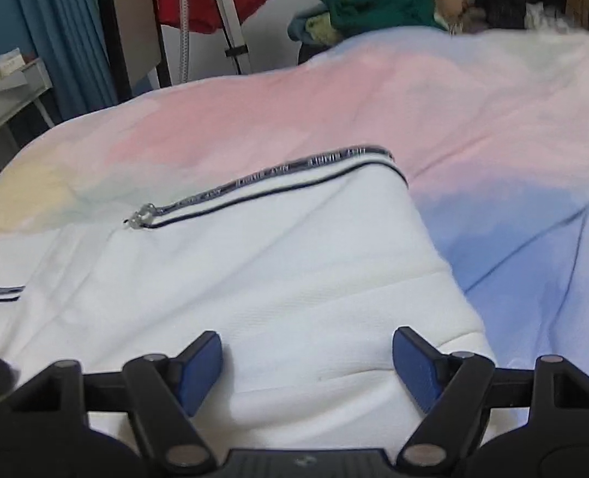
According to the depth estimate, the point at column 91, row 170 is 47.9 cm from the camera.
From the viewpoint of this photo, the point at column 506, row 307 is 20.7 cm away.
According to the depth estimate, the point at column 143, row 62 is 110.4 cm from the camera.
